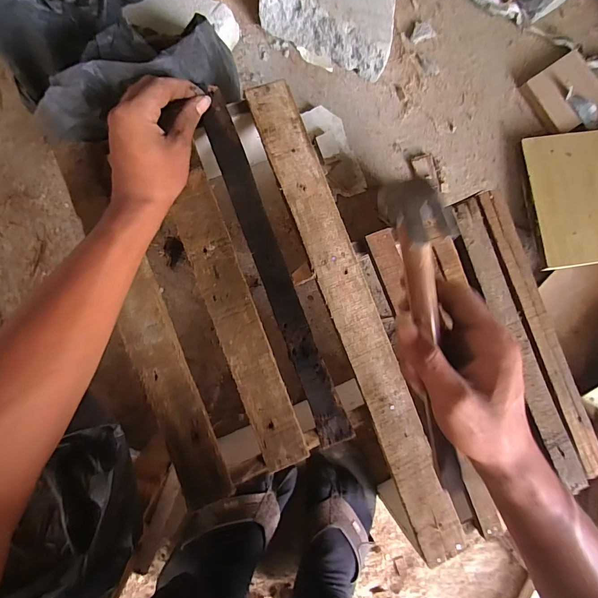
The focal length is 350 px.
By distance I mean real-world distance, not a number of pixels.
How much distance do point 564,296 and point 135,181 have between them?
2.205ft

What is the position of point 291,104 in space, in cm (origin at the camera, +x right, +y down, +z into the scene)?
(-0.8, -21.4, 38.4)

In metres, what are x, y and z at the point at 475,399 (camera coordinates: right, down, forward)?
(0.112, 0.064, 0.224)

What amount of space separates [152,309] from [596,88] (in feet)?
2.726

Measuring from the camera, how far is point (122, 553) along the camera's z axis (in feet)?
0.904

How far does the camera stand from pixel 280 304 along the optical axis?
14.17 inches

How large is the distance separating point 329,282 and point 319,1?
0.422 m

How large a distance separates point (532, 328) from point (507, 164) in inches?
13.18

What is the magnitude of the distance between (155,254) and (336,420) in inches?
13.69

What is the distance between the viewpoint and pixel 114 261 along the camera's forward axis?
0.921 feet

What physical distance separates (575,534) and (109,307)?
1.221 feet

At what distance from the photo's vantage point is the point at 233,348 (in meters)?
0.358

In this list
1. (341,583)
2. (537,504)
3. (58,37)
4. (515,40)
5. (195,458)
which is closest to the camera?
(537,504)

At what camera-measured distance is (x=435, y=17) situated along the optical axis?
598 millimetres

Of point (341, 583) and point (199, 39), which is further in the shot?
point (341, 583)

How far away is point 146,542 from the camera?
1.521 ft

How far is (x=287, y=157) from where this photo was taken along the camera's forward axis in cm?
37.8

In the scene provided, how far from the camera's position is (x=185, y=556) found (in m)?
0.476

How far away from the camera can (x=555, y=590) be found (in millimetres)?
262

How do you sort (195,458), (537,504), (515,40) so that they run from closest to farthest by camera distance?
1. (537,504)
2. (195,458)
3. (515,40)

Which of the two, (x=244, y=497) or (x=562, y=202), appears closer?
(x=244, y=497)

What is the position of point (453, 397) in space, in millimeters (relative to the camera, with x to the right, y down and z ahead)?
(98, 62, 223)

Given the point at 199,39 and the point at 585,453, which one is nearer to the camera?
the point at 199,39
